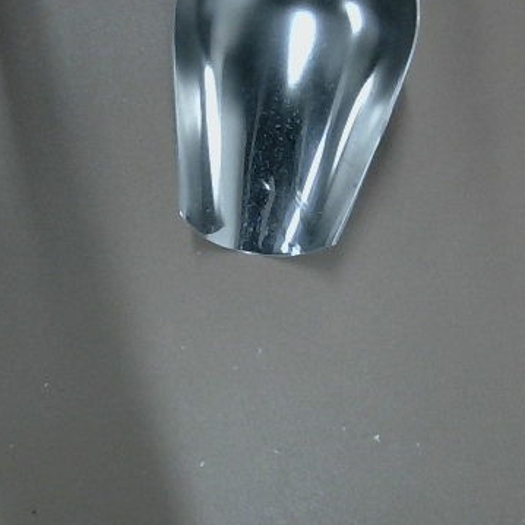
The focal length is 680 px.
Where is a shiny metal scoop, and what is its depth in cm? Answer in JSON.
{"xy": [294, 40], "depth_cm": 27.6}
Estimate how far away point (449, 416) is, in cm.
31.4
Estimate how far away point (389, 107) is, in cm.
27.9
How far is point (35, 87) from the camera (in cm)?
30.4
